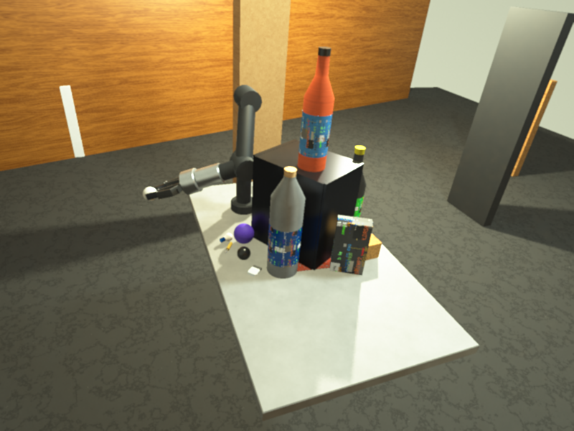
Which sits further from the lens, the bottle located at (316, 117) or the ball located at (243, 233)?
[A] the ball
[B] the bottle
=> [A]
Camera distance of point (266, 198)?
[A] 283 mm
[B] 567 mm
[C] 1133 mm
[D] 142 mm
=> [C]
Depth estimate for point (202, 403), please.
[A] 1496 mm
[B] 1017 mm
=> [A]
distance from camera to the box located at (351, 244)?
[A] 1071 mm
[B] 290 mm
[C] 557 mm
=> [A]
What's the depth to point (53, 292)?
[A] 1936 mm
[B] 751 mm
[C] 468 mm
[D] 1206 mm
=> [A]
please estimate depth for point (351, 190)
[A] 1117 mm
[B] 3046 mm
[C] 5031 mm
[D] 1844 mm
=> [A]
